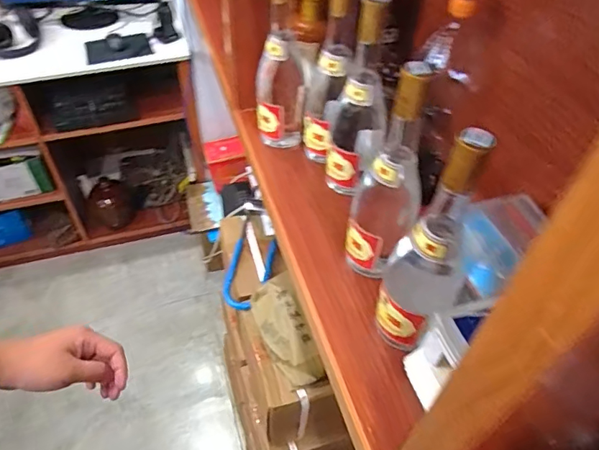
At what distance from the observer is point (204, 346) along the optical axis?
1587 mm

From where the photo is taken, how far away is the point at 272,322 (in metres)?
0.844

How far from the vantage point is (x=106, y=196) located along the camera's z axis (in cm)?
181.1

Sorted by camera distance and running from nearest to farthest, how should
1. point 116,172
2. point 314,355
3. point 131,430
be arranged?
point 314,355, point 131,430, point 116,172

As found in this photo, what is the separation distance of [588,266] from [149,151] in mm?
2251

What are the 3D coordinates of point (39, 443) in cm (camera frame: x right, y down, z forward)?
(-78.2, 65.5, 139.3)

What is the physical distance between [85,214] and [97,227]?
0.229ft

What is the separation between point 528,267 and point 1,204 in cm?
188.0

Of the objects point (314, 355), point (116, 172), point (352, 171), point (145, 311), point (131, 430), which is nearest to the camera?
point (352, 171)

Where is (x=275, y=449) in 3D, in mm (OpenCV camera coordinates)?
(-50, 461, 976)

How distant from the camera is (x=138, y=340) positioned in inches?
66.41

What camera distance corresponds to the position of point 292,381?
820 mm

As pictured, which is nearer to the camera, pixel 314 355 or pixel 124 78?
pixel 314 355

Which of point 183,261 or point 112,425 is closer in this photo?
point 112,425

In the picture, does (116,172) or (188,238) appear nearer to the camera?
(188,238)

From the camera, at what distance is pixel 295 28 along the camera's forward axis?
0.707 meters

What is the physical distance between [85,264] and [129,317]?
313mm

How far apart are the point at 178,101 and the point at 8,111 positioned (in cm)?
56.7

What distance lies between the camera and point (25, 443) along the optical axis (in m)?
1.386

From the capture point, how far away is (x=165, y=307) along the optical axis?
5.816 feet

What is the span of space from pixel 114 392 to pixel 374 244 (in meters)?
0.334

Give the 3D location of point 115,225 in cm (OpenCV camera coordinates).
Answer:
(-74.4, 0.0, 188.6)

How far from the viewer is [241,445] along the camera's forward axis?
137.4 centimetres
